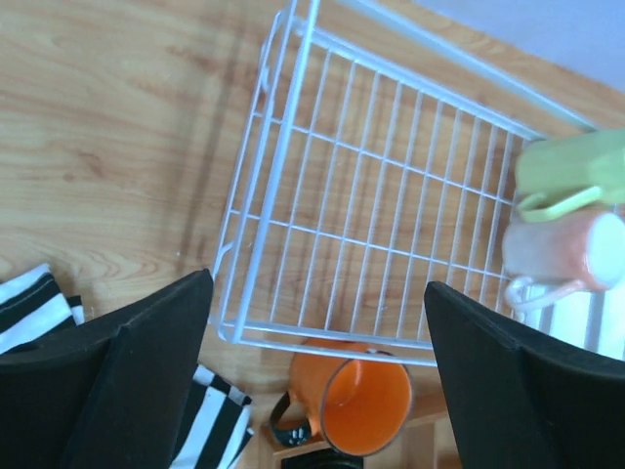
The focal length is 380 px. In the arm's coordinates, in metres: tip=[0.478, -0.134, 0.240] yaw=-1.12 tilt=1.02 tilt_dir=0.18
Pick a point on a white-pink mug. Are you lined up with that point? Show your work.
White-pink mug: at (573, 251)
Where the gripper would land if it went straight down: (254, 279)
Error right in the picture ≈ 0.306 m
Error up in the picture ≈ 0.032 m
Picture right, in the arm's axes = (cos(yaw), sin(yaw)) = (cos(-1.12), sin(-1.12)) = (0.436, -0.900)
Picture up, in the arm's axes = (-sin(yaw), cos(yaw)) = (0.900, 0.436)
Move = error right · picture right + error up · picture up = 0.306 · (0.436, -0.900) + 0.032 · (0.900, 0.436) = (0.162, -0.261) m
New position = tip + move = (0.478, -0.134) + (0.162, -0.261) = (0.640, -0.395) m
Distance to move = √(0.162² + (-0.261)²) = 0.307 m
Lined up (within 0.02 m)? 0.307 ≥ 0.02, so no
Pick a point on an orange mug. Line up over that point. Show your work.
Orange mug: at (356, 401)
Where the gripper would land if it went straight down: (254, 279)
Error right in the picture ≈ 0.133 m
Error up in the picture ≈ -0.120 m
Picture right, in the arm's axes = (cos(yaw), sin(yaw)) = (cos(-1.12), sin(-1.12)) = (0.436, -0.900)
Picture up, in the arm's axes = (-sin(yaw), cos(yaw)) = (0.900, 0.436)
Move = error right · picture right + error up · picture up = 0.133 · (0.436, -0.900) + (-0.120) · (0.900, 0.436) = (-0.050, -0.172) m
New position = tip + move = (0.478, -0.134) + (-0.050, -0.172) = (0.428, -0.306) m
Distance to move = √((-0.050)² + (-0.172)²) = 0.179 m
Lined up before moving (within 0.02 m)? 0.179 ≥ 0.02, so no
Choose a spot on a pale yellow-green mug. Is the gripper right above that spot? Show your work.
Pale yellow-green mug: at (562, 175)
Where the gripper would land if it went straight down: (254, 279)
Error right in the picture ≈ 0.323 m
Error up in the picture ≈ 0.112 m
Picture right, in the arm's axes = (cos(yaw), sin(yaw)) = (cos(-1.12), sin(-1.12)) = (0.436, -0.900)
Picture up, in the arm's axes = (-sin(yaw), cos(yaw)) = (0.900, 0.436)
Move = error right · picture right + error up · picture up = 0.323 · (0.436, -0.900) + 0.112 · (0.900, 0.436) = (0.242, -0.242) m
New position = tip + move = (0.478, -0.134) + (0.242, -0.242) = (0.720, -0.376) m
Distance to move = √(0.242² + (-0.242)²) = 0.342 m
Lined up (within 0.02 m)? 0.342 ≥ 0.02, so no
